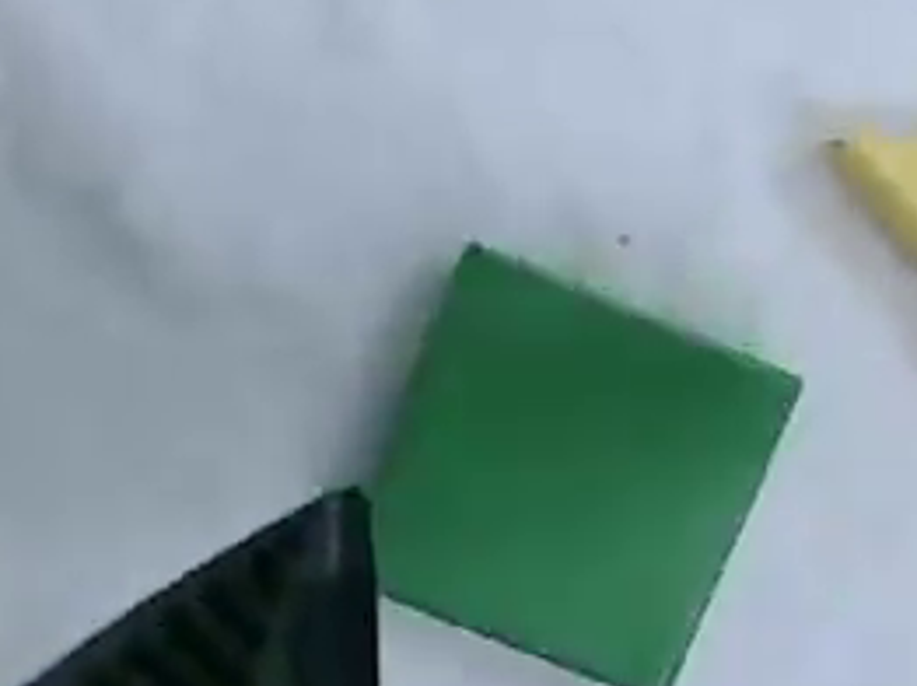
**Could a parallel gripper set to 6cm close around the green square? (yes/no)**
Yes.

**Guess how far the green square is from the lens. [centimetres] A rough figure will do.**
16

